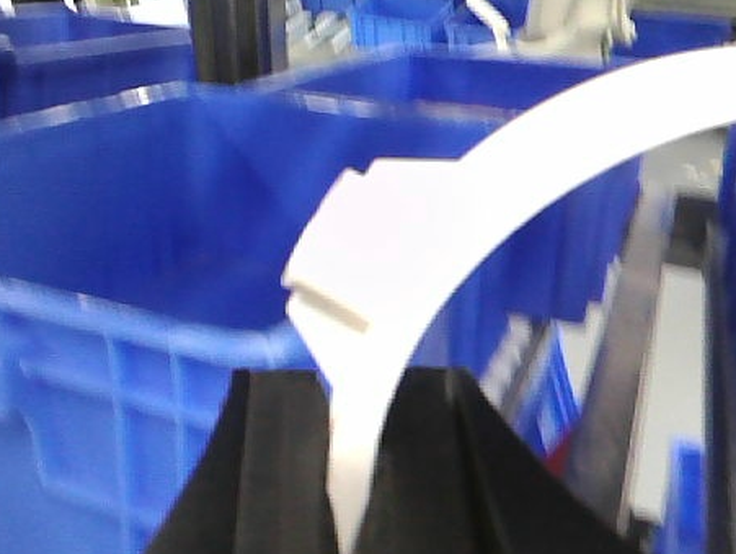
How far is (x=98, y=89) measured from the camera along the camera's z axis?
2.961 feet

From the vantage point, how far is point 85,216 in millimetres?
607

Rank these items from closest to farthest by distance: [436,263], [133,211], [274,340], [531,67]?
[436,263] → [274,340] → [133,211] → [531,67]

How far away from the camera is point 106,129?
609 millimetres

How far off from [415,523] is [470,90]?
102.6cm

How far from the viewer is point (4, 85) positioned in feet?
2.577

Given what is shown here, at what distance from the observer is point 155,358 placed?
0.282m

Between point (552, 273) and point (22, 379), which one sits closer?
point (22, 379)

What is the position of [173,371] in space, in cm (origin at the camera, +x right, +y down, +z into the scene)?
(-6.6, 3.2, 27.6)

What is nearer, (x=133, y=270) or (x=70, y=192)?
(x=70, y=192)

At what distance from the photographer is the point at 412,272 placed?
4.38 inches

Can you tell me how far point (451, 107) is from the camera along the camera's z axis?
41.78 inches

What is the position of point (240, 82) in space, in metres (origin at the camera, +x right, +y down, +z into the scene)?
(-0.159, -0.242, 0.989)

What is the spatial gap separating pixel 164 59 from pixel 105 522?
0.802 meters

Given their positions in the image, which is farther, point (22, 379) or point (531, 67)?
point (531, 67)

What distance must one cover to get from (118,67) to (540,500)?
3.056 feet

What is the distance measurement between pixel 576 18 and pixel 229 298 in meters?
1.863

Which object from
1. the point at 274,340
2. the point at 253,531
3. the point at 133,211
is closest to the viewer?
the point at 253,531

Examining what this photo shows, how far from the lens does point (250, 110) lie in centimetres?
68.5

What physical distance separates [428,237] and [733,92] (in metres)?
0.045

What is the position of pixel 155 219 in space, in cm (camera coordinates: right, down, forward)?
(-18.3, -4.9, 69.1)

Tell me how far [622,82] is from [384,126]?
0.536 meters

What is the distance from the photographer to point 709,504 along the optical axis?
47.3 centimetres
